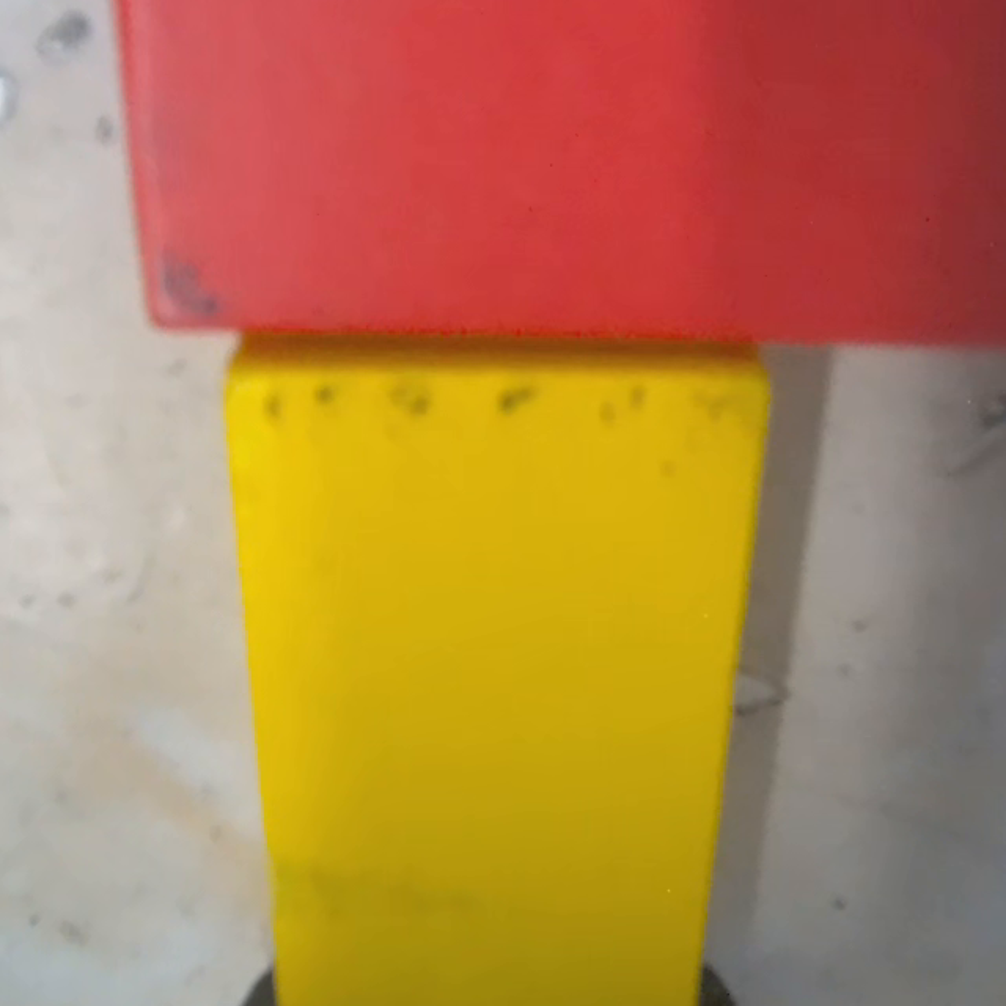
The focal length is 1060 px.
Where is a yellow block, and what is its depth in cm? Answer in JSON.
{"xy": [497, 508], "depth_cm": 6.2}
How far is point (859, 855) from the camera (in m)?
0.087
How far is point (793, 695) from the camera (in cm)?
8.1
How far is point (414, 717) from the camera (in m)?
0.067
